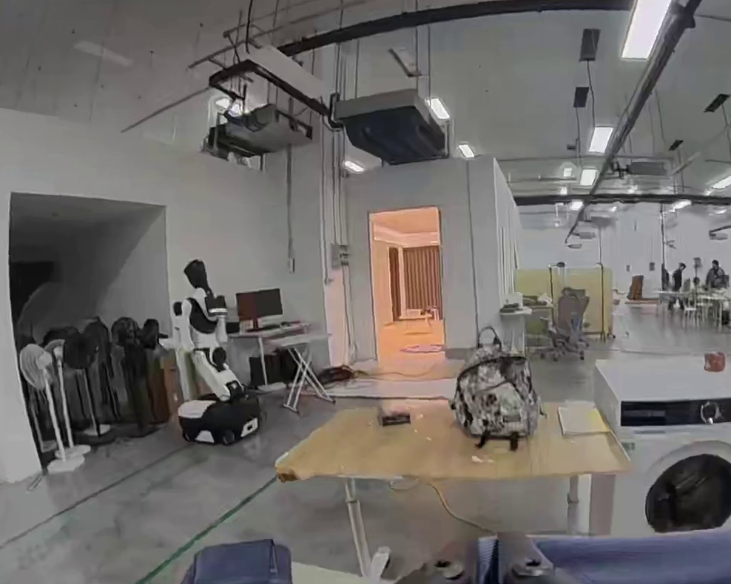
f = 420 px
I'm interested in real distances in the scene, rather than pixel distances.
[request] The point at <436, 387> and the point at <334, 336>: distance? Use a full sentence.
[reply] The distance from the point at <436, 387> to the point at <334, 336> is 2.11 m.
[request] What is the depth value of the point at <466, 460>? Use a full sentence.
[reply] The camera sees the point at <466, 460> at a depth of 1.05 m.
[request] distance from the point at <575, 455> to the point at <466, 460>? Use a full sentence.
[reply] The estimated distance from the point at <466, 460> to the point at <575, 455> is 0.30 m.
